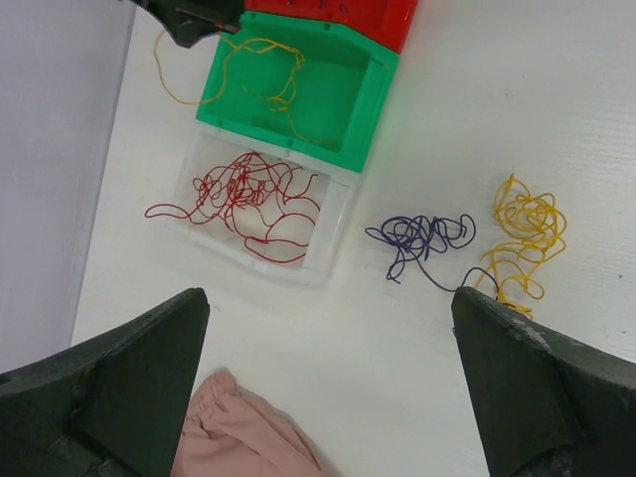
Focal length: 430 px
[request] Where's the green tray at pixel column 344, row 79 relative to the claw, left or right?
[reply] right
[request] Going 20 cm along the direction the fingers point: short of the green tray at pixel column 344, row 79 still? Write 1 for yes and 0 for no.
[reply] 1
